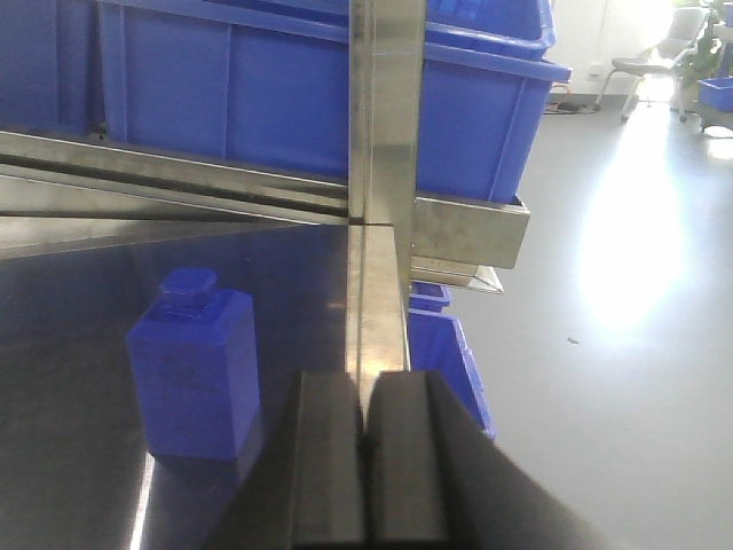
Does the spot at x=293, y=292 appear closer to the camera than the spot at x=671, y=472 in this picture? -> Yes.
The wider cap at x=189, y=280 closer than the spot at x=277, y=147? -> Yes.
How far away from the viewer does the spot at x=245, y=503 sit? -> 7.7 cm.
